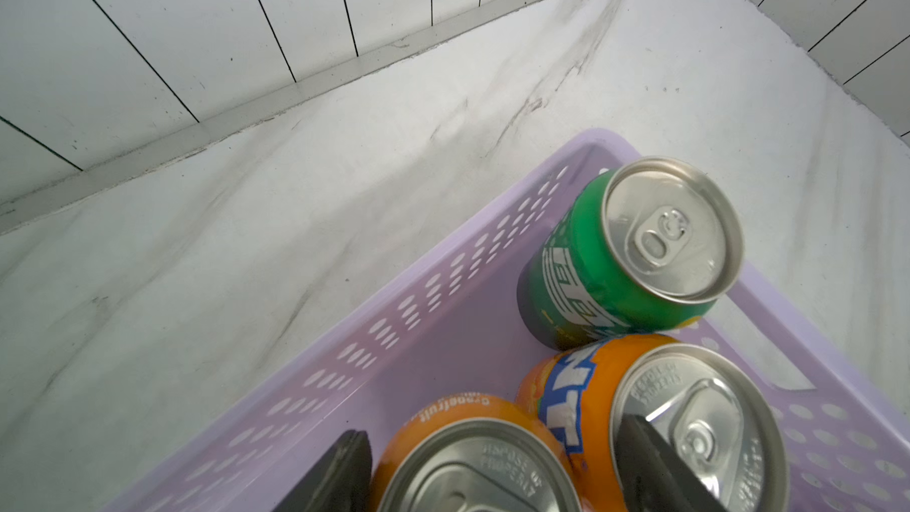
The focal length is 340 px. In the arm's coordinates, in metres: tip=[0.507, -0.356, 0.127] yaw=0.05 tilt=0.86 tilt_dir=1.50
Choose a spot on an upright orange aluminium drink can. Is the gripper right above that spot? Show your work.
Upright orange aluminium drink can: pixel (476, 489)
Going straight down, the gripper lands at: (475, 440)
Error right in the picture ≈ 0.000 m
Error up in the picture ≈ -0.009 m
Picture right, in the arm's axes = (cos(yaw), sin(yaw)) = (cos(0.05), sin(0.05)) = (0.999, 0.050)
Picture up, in the arm's axes = (-sin(yaw), cos(yaw)) = (-0.050, 0.999)
Move = error right × picture right + error up × picture up = 0.000 × (0.999, 0.050) + (-0.009) × (-0.050, 0.999) = (0.000, -0.009) m
Goal = tip + move = (0.507, -0.356) + (0.000, -0.009) = (0.507, -0.365) m
Distance to move = √(0.000² + (-0.009)²) = 0.009 m
Lined up (within 0.02 m)? 0.009 < 0.02, so yes
